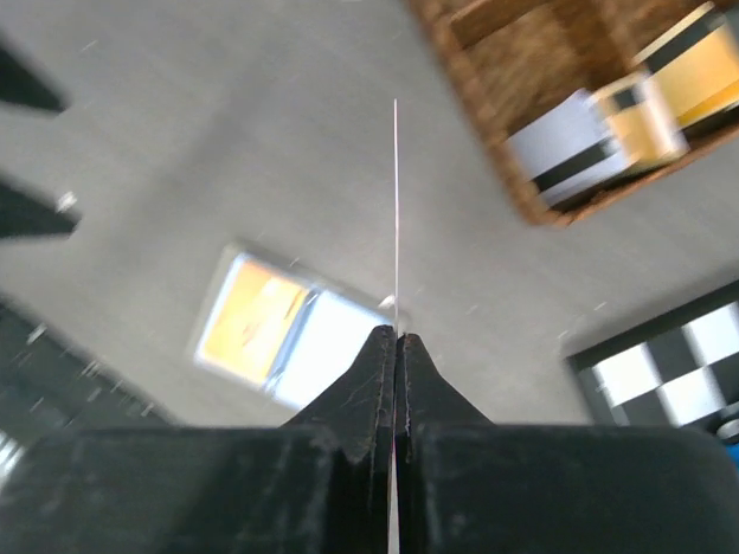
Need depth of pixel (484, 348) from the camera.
The range from the camera to pixel (484, 348) is 41.3 centimeters.
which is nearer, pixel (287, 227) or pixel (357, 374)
Of pixel (287, 227) and pixel (357, 374), the lower depth value goes to pixel (357, 374).
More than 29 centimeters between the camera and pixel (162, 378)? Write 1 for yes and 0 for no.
1
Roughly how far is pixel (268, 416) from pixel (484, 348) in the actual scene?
The segment joining pixel (268, 416) and pixel (484, 348) has a length of 19.0 centimeters.
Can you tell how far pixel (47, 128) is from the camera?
In this image, the depth of pixel (47, 128) is roughly 42.8 centimeters.
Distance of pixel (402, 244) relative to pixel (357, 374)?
A string stretched from pixel (357, 374) to pixel (402, 244) would measure 31.1 centimeters.
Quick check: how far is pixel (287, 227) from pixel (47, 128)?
The direct distance between pixel (287, 227) and pixel (47, 128) works out to 20.8 centimeters.
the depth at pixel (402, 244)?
The z-distance from the camera to pixel (402, 244) is 41.0 centimeters.
